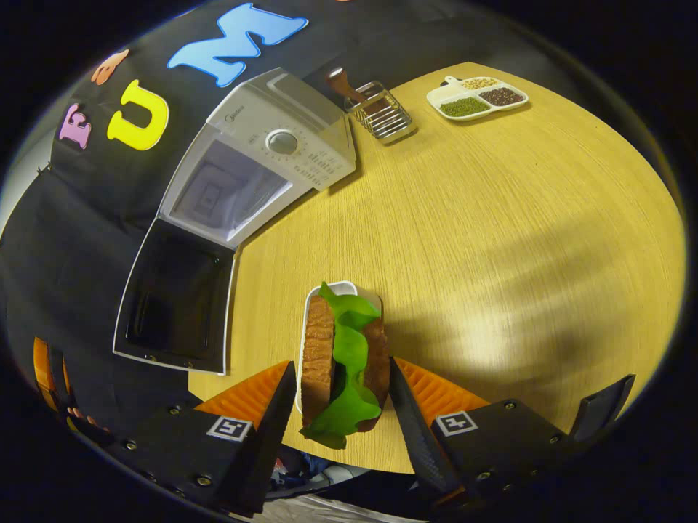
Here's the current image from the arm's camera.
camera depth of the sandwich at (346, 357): 11cm
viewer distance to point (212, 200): 51cm
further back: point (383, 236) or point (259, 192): point (259, 192)
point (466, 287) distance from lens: 18cm
